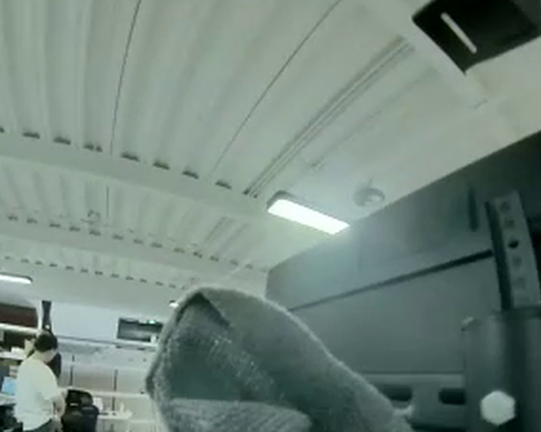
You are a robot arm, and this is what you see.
farther object (the spot at pixel column 364, row 288 | the spot at pixel column 214, row 170) = The spot at pixel column 214, row 170
the spot at pixel column 187, row 193 camera depth = 7 feet
true distance the spot at pixel column 214, row 170 to the spot at pixel column 364, row 288 = 7 feet
the spot at pixel column 460, row 187 distance from viewpoint = 1 foot
depth to the spot at pixel column 31, row 212 = 9 feet
deeper object, the spot at pixel column 263, row 309 vs the spot at pixel column 174, row 195 = The spot at pixel column 174, row 195
